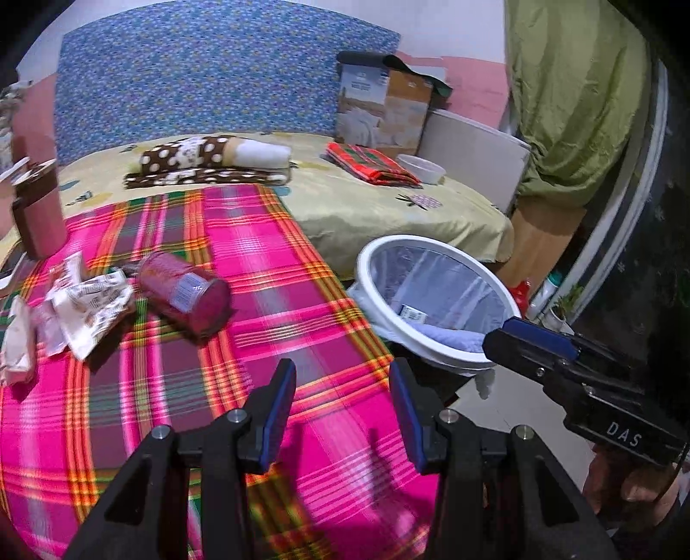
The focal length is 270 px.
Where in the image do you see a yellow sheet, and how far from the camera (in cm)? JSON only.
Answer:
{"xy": [367, 207], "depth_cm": 66.6}

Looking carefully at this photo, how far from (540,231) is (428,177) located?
0.546 metres

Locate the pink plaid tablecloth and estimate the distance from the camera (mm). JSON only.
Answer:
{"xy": [268, 276], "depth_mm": 276}

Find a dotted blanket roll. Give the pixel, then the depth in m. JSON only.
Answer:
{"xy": [216, 160], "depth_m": 0.600}

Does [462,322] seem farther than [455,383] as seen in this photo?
Yes

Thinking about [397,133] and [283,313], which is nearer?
[283,313]

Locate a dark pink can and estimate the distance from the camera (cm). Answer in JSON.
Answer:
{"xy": [186, 297], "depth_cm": 17.3}

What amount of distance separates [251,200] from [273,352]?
0.303 m

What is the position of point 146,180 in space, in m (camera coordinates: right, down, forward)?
(-0.539, -0.324, 0.540)

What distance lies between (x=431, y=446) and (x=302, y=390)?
5.36 inches

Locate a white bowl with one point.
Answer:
(421, 168)

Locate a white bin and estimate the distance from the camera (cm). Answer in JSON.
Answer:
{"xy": [436, 297], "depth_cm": 43.7}

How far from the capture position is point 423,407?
0.084 metres

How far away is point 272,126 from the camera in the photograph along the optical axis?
1.177 meters

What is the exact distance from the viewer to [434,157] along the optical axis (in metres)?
1.217

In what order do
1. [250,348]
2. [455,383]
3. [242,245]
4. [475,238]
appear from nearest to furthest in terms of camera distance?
[250,348] < [455,383] < [242,245] < [475,238]

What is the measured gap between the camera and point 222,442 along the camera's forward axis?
64 millimetres

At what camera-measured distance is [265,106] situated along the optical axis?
107.5 cm

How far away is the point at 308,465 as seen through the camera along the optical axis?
5.75 inches

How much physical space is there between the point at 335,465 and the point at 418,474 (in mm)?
60

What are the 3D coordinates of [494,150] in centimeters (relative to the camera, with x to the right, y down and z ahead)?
(67.2, -64.6, 89.3)

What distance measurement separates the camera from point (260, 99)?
1.037 m

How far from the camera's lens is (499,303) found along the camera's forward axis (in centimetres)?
35.6
